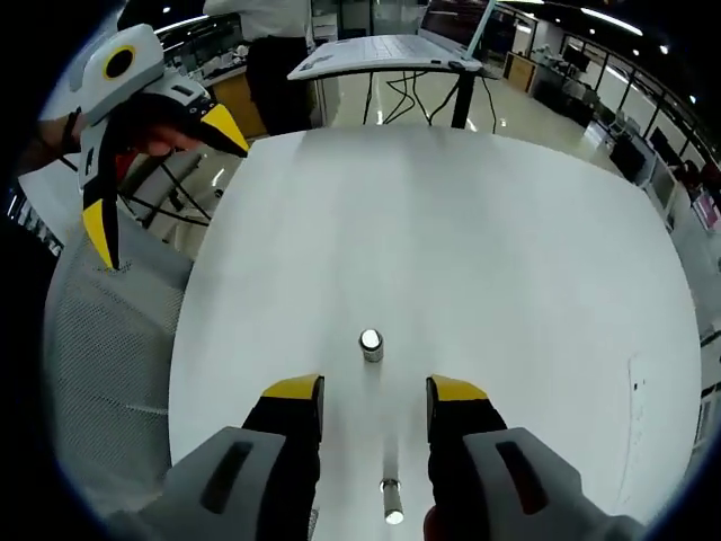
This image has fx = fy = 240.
### farther from camera: the surface at (192, 361) than the surface at (201, 183)?
no

### What distance separates the surface at (515, 100) from the camera (mm)? No need to be exact. Number only.
2348

### Judge whether the surface at (353, 72) lies more than 100 millimetres away from the camera.
yes

### What distance is there between the surface at (184, 312) and the surface at (353, 72) (mm)? No need to be exact. Number only.
364

